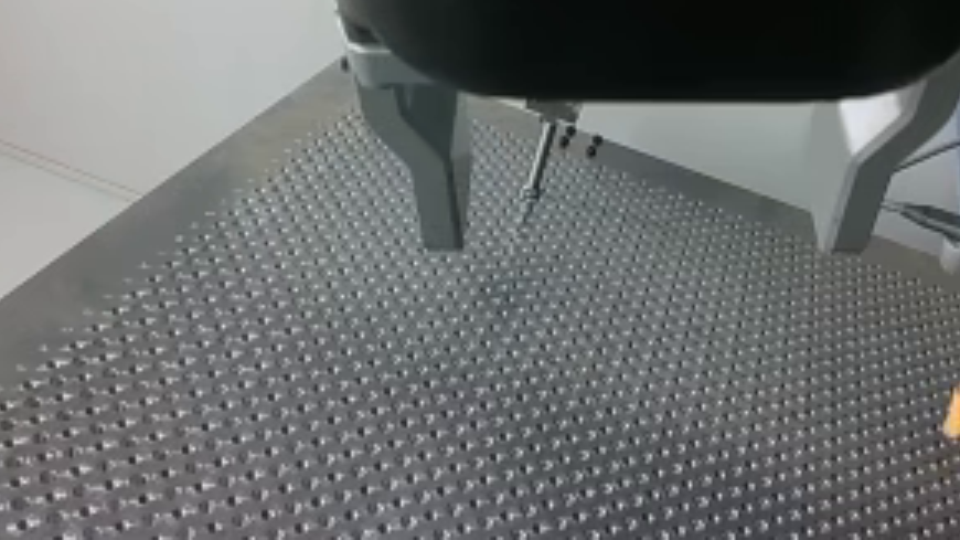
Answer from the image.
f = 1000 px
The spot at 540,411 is 0.0 centimeters above the table.
